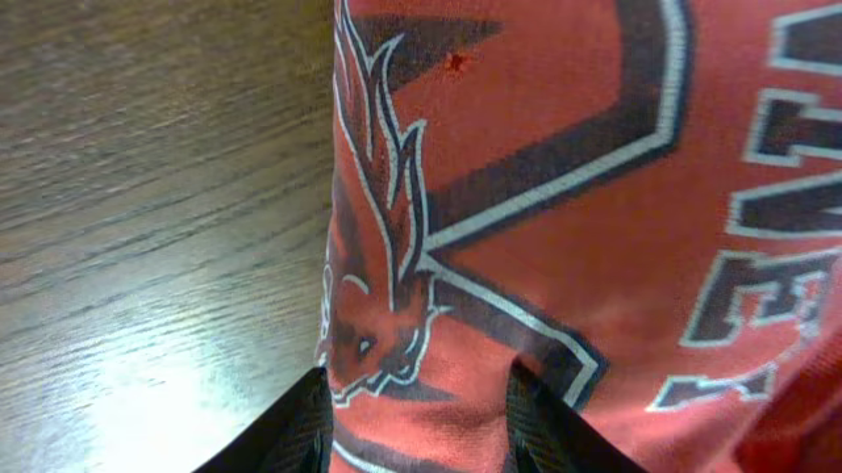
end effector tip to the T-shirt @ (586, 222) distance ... 5.1cm
